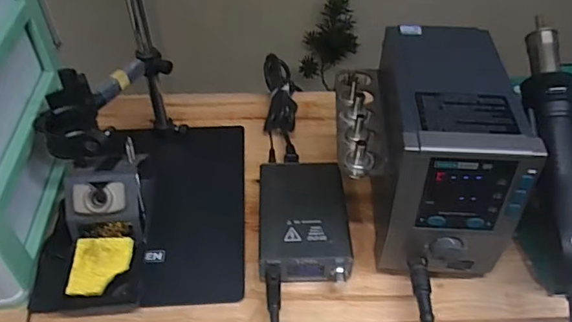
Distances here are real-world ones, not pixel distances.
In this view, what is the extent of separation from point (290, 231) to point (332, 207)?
5.2 cm

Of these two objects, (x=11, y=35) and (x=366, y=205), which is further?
(x=366, y=205)

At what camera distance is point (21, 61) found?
490mm

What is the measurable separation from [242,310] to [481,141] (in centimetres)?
25.5

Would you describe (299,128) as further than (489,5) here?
No

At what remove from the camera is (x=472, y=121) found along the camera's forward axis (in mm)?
378

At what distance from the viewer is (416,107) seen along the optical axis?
0.39 m

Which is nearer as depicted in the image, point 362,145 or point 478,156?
point 478,156

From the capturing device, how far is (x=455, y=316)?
449 mm

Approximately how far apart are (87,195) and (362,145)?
0.836 feet

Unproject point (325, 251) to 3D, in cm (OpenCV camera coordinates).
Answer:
(3.6, 8.4, 44.7)

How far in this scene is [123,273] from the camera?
0.45m

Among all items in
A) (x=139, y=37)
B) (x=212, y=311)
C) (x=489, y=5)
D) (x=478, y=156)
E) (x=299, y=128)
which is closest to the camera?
(x=478, y=156)

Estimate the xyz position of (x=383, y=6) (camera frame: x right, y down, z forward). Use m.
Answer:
(0.333, -0.530, 1.648)

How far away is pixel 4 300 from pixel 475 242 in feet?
1.40

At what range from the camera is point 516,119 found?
383 millimetres

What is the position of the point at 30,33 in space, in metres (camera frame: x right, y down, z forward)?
(-0.260, -0.130, 0.491)

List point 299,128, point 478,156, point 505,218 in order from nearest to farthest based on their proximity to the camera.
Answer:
1. point 478,156
2. point 505,218
3. point 299,128

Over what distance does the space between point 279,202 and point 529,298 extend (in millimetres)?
255

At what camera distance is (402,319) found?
44.2 cm

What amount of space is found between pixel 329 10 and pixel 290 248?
123.2cm

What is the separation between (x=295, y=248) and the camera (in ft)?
1.47

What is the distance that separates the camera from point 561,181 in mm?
383
